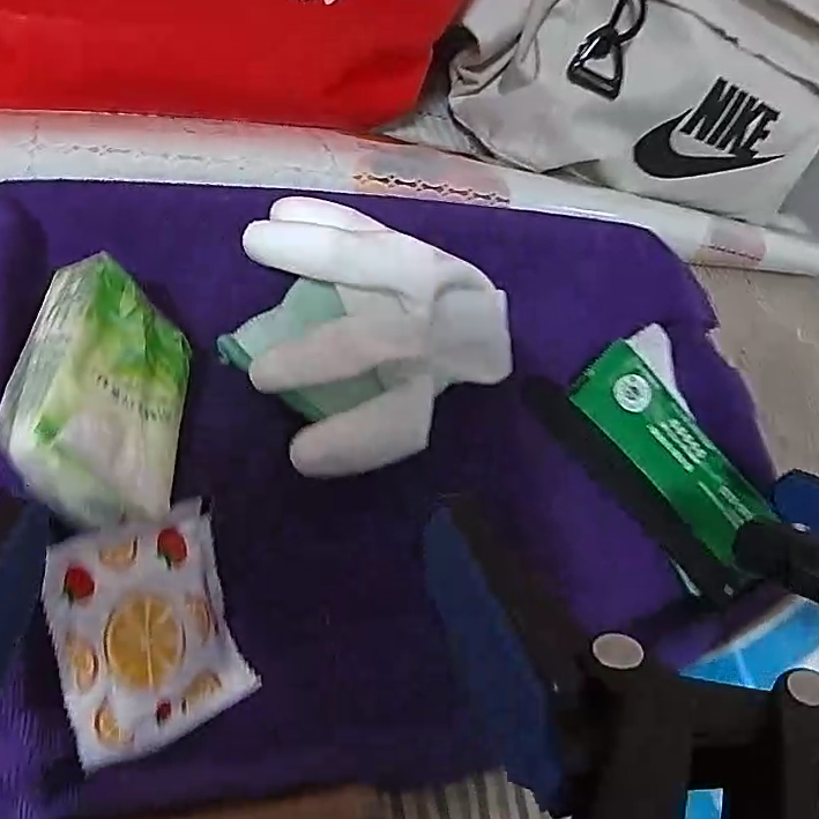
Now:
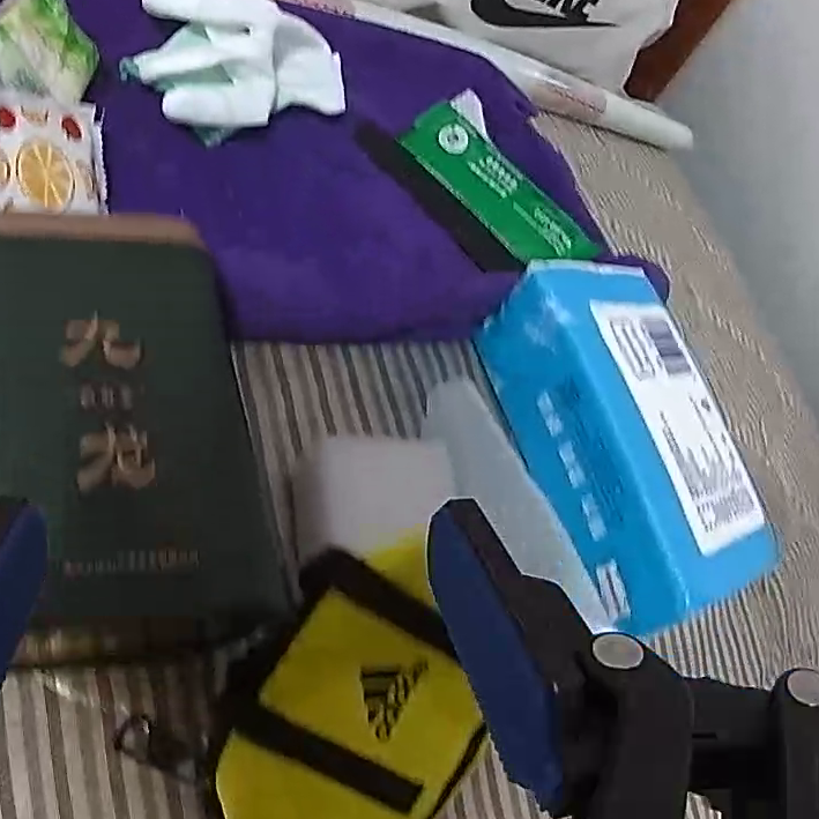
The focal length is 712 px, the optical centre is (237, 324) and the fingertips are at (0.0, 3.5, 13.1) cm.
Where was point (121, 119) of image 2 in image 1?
[227, 435]
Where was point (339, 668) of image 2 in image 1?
out of view
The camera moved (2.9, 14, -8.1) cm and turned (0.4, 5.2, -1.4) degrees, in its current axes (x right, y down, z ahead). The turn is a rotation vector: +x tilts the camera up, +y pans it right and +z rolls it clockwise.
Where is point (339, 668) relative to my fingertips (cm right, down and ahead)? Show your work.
Same point in image 1: out of view, so can't triangulate
Depth ≈ 17.4 cm
Right of the camera ≈ 2.7 cm
Down from the camera ≈ 9.2 cm
From the fingertips = (right, down, depth) - fingertips = (2.7, 9.2, 17.4) - (0.0, 3.5, 13.1) = (2.7, 5.7, 4.3) cm
Between the fingers? no
